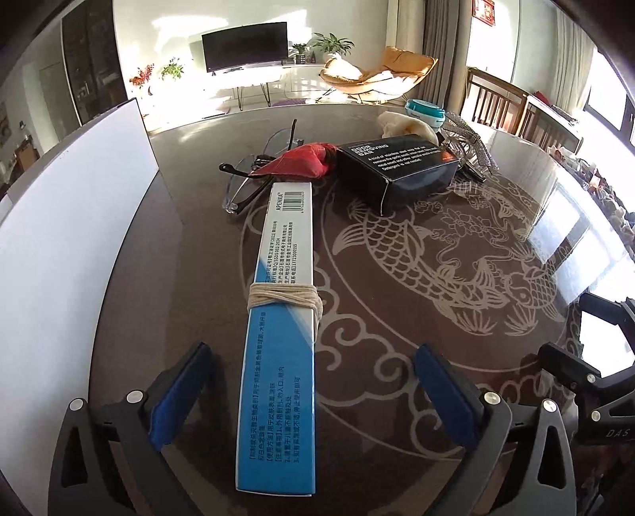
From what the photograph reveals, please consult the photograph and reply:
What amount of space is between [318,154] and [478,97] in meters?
2.45

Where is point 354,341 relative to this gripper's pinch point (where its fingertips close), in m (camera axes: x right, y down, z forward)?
(0.022, -0.001, -0.012)

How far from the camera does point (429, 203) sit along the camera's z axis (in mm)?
186

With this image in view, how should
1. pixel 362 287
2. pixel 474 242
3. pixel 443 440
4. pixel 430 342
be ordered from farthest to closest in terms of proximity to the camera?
pixel 474 242 > pixel 362 287 > pixel 430 342 > pixel 443 440

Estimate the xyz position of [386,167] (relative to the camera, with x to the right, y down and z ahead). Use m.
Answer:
(0.053, -0.076, 0.155)

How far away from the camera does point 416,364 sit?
106 mm

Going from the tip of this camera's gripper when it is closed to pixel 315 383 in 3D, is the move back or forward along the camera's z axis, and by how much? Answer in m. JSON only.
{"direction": "back", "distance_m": 0.024}

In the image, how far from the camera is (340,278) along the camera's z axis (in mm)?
141

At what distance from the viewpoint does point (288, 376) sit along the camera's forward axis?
6.6cm

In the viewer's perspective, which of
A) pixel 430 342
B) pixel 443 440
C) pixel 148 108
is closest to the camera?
pixel 443 440

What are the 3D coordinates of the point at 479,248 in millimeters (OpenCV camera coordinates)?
(131, -21, 156)

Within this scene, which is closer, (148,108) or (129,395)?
(129,395)

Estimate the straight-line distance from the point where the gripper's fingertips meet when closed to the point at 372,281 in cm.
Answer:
4.9

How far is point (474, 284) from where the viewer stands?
137 millimetres

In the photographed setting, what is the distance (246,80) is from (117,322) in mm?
2627

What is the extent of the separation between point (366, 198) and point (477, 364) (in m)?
0.14

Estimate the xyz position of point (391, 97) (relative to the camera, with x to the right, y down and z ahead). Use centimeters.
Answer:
(60.4, -133.9, 139.9)

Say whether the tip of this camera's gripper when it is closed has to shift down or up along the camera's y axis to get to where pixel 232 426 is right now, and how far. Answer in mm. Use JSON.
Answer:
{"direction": "down", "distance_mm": 35}

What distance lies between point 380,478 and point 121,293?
0.19 metres

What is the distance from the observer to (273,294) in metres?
0.08

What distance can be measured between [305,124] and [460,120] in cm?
20.6

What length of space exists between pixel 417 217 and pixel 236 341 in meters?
0.16

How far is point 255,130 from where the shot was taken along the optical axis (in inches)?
11.32

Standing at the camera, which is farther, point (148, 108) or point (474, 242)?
point (148, 108)

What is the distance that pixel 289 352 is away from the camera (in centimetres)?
7.1

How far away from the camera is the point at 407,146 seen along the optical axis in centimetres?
17.9

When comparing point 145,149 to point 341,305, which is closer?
point 341,305
